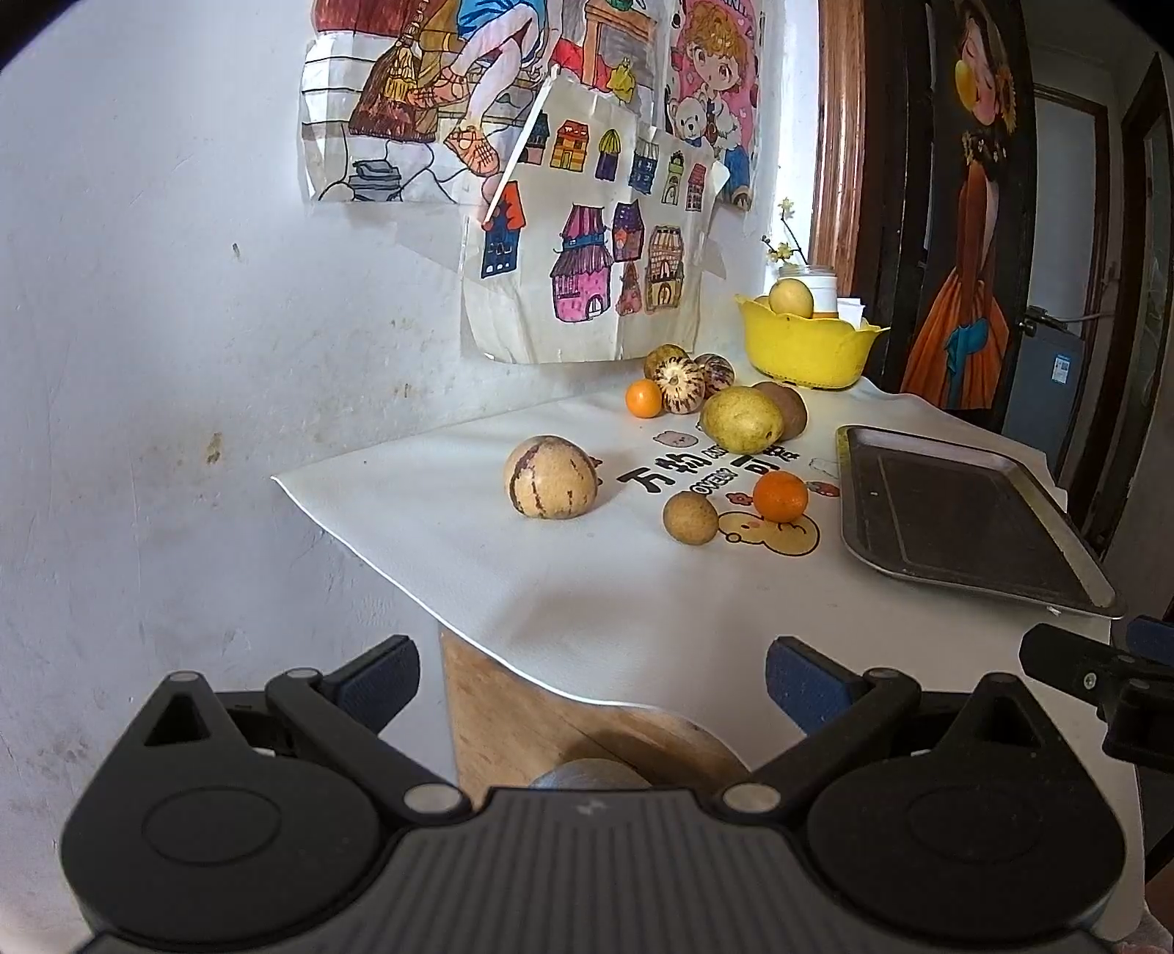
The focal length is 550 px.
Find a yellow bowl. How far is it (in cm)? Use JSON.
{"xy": [813, 352], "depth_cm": 62.1}
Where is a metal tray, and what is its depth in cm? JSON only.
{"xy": [935, 511], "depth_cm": 35.0}
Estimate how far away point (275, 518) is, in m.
0.324
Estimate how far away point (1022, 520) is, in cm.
34.0
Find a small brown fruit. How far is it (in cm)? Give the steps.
Position in the image: (690, 518)
Edges: (670, 498), (711, 539)
Size in pixels = √((711 − 670)² + (539 − 498)²) = 58 px
Actual size ≈ 3.0 cm
Distance from the camera = focal length × actual size ÷ size in pixels = 550 × 3.0 ÷ 58 = 28.4 cm
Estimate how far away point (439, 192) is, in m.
0.333
